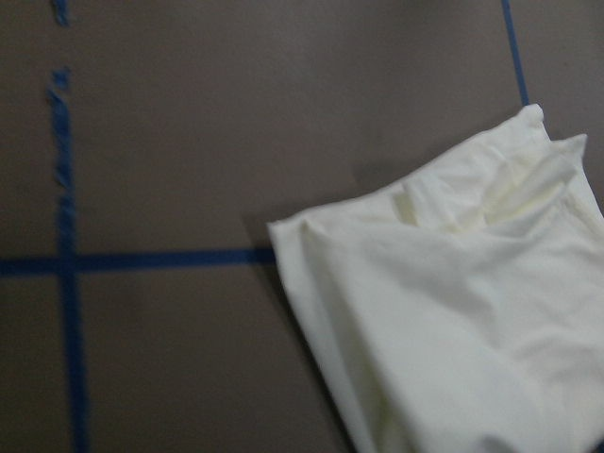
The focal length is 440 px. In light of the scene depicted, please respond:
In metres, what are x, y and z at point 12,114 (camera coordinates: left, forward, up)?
(0.159, 0.239, 0.063)

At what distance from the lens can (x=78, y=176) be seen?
24.8cm

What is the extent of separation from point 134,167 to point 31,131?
56mm

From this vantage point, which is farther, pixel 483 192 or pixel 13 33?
pixel 483 192

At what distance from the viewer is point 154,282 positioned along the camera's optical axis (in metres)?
0.255

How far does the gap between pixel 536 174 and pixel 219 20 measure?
28.6 centimetres

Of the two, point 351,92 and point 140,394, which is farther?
point 351,92

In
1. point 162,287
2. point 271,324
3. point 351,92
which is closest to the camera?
point 162,287

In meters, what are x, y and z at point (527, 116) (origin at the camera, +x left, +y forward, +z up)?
(-0.205, 0.401, 0.103)

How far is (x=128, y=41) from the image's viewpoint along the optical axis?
0.271 meters

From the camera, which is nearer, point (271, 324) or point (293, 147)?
point (271, 324)

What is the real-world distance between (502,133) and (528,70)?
0.094 meters

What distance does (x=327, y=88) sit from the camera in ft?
1.066

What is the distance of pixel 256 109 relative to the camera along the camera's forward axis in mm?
299

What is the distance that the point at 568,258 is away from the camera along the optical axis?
0.382m

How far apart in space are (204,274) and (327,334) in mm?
85

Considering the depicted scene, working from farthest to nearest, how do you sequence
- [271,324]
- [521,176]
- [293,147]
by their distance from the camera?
[521,176]
[293,147]
[271,324]

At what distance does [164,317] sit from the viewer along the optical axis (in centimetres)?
25.4

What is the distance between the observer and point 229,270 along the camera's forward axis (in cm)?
27.3

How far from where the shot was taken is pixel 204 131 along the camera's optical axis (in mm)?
282

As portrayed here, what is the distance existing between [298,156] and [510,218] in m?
0.182

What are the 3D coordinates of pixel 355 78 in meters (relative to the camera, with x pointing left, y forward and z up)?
(-0.041, 0.337, 0.115)

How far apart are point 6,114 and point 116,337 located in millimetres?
136
